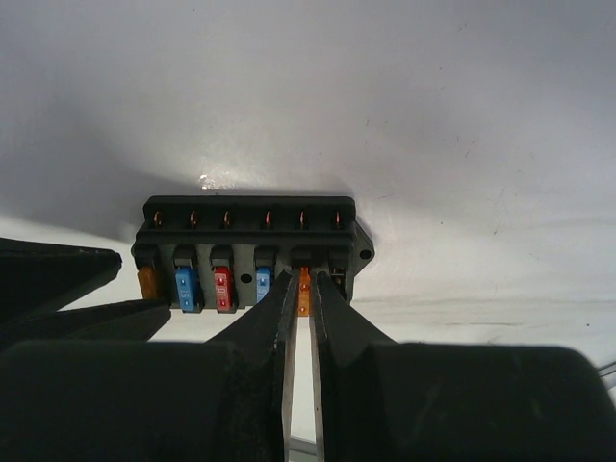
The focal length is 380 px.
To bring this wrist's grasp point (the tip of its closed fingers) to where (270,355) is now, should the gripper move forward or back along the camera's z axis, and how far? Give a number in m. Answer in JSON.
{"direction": "back", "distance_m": 0.076}

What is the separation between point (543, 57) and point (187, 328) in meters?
0.213

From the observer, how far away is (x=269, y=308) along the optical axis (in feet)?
0.331

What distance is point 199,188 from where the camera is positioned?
0.171 meters

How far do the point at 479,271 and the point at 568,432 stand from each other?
0.574 ft

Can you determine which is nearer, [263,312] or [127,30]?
[263,312]

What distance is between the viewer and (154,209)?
0.547 feet

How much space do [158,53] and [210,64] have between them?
0.78 inches

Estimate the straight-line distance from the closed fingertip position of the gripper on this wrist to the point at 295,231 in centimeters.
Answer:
2.2

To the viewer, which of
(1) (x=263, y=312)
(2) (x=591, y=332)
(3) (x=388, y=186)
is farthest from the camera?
(2) (x=591, y=332)

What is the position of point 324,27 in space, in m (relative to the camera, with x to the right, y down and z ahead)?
(0.005, -0.075, 0.137)

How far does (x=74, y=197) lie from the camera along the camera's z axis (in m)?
0.175

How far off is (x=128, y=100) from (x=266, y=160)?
2.36 inches

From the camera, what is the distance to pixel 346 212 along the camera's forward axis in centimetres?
16.7

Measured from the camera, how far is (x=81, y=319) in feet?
0.409

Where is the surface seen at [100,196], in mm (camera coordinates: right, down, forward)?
(-98, -17, 175)

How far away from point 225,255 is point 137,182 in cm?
5.8

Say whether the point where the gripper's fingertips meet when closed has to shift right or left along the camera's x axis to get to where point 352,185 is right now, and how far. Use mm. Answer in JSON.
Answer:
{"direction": "right", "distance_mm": 24}

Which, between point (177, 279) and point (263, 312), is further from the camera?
point (177, 279)

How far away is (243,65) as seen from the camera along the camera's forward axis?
144mm

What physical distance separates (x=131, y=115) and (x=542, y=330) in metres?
0.236

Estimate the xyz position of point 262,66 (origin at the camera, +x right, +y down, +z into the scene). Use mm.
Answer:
(-19, -64, 144)

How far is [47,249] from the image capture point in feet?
0.486

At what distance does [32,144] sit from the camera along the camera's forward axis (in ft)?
0.532

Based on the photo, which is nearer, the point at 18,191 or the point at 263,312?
the point at 263,312

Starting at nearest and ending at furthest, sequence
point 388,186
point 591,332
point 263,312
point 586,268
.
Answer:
point 263,312
point 388,186
point 586,268
point 591,332

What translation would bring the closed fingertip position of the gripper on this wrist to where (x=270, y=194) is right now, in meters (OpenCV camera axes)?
(-0.012, -0.035, 0.023)
